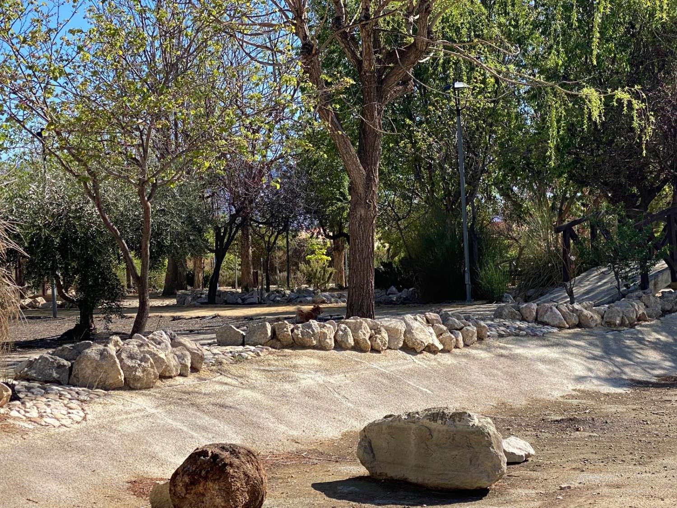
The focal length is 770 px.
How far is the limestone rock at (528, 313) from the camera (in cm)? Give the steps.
Endpoints: (530, 302), (530, 322)
Real span ≈ 32.7 cm
Span in the image = 322 − 302 = 20 px
Depth = focal length × real span / span in the image = 770 × 32.7 / 20 = 1259.0 cm
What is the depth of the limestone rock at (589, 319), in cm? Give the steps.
Endpoints: (578, 318), (601, 318)
Real span ≈ 37.1 cm
Span in the image = 601 − 578 = 23 px
Depth = focal length × real span / span in the image = 770 × 37.1 / 23 = 1242.0 cm
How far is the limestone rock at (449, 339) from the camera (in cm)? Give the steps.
Endpoints: (440, 342), (462, 336)
Real span ≈ 30.2 cm
Span in the image = √((462 − 440)² + (342 − 336)²) = 23 px
Depth = focal length × real span / span in the image = 770 × 30.2 / 23 = 1011.0 cm
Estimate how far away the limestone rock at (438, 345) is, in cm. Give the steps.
Endpoints: (425, 351), (451, 348)
Real span ≈ 33.7 cm
Span in the image = √((451 − 425)² + (351 − 348)²) = 26 px
Depth = focal length × real span / span in the image = 770 × 33.7 / 26 = 998.0 cm
